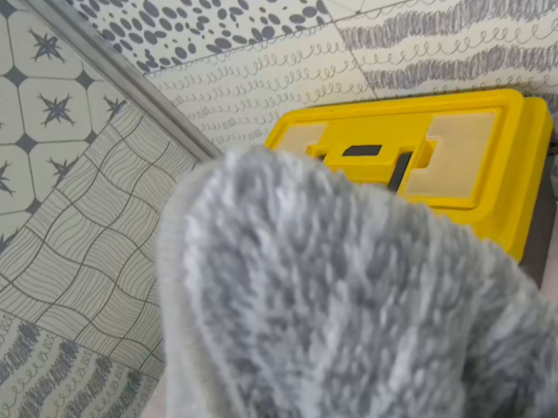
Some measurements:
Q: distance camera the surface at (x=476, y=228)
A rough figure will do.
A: 13 inches
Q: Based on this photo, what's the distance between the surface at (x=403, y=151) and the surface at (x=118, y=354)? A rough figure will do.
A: 22 inches
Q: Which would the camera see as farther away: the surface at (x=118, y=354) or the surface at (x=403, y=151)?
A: The surface at (x=118, y=354)
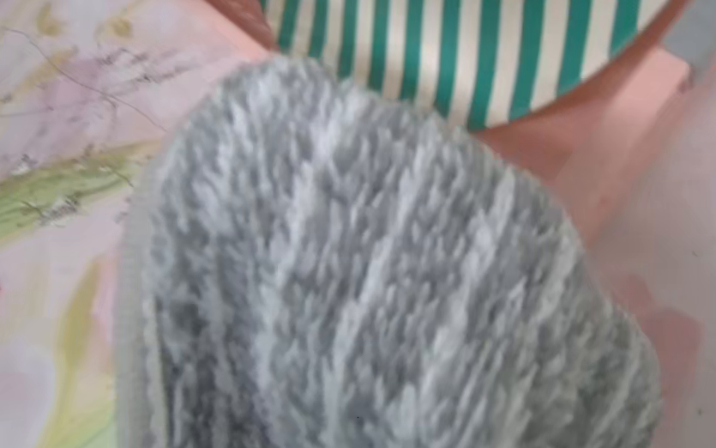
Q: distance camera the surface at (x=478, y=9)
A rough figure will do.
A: 9 inches
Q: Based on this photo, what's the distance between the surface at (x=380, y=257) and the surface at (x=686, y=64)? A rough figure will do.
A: 4 inches
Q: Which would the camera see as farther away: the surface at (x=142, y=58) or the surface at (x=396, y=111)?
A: The surface at (x=142, y=58)
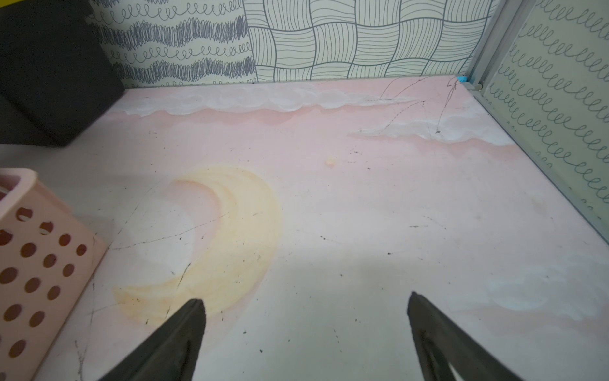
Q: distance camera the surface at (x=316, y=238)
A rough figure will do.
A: 7 inches
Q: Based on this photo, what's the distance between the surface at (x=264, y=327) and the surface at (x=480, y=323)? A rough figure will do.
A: 6 inches
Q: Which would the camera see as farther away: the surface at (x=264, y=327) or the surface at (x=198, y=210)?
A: The surface at (x=198, y=210)
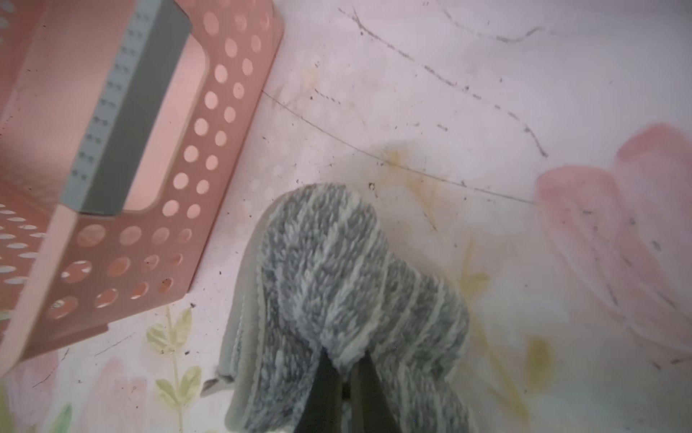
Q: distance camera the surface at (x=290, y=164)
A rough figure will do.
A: 6 inches
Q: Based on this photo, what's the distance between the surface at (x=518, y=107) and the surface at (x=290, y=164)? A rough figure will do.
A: 5 inches
